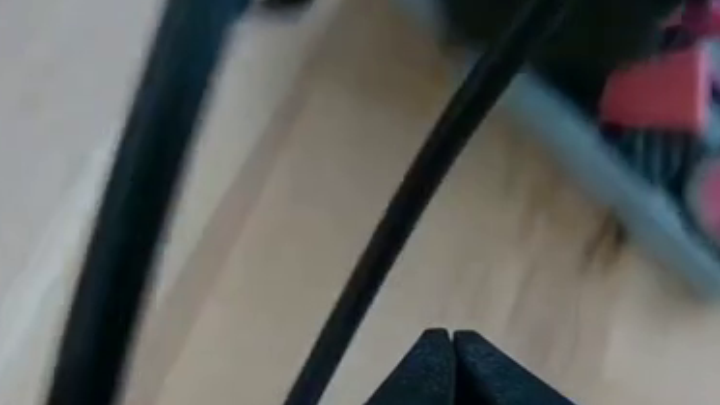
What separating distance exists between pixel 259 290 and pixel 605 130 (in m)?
0.13

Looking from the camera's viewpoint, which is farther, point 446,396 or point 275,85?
point 275,85

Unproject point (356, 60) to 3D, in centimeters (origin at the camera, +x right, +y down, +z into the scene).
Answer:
(-0.1, -5.2, 23.5)

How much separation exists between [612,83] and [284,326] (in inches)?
5.63

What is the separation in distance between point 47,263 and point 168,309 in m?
0.04

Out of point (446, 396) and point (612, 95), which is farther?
point (612, 95)

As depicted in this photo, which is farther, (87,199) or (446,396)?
(87,199)

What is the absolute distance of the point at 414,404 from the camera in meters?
0.07

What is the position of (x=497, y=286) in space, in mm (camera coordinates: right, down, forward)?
(47, 29, 211)

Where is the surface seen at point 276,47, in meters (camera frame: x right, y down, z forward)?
(-0.030, -0.055, 0.232)

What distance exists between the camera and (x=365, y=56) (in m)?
0.24

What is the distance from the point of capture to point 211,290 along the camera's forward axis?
7.70 inches

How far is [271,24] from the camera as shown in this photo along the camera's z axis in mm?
235

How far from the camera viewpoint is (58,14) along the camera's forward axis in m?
0.22

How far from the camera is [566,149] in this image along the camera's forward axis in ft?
0.75

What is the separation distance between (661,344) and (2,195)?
0.22 m

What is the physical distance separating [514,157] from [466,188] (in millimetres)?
24

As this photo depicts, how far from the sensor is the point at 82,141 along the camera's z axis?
20.7 centimetres

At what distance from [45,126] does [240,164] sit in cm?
6.3

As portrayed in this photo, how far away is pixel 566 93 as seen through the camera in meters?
0.23

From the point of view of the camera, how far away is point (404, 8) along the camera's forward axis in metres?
0.25
